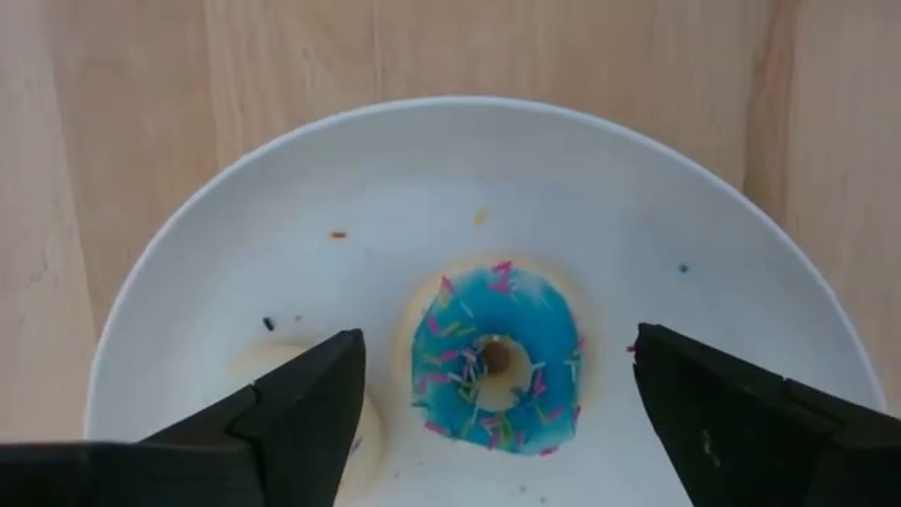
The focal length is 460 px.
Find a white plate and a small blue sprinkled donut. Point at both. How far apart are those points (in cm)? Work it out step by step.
White plate: at (352, 183), depth: about 11.7 cm
Small blue sprinkled donut: at (492, 358), depth: about 11.0 cm
Difference across the image: about 5.6 cm
Depth difference = 11.7 - 11.0 = 0.7 cm
Total distance = sqrt(difference across the image^2 + depth difference^2) = sqrt(5.6^2 + 0.7^2) = 5.6 cm
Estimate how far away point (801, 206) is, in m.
0.112
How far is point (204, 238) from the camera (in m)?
0.113
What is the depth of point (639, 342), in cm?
10.3
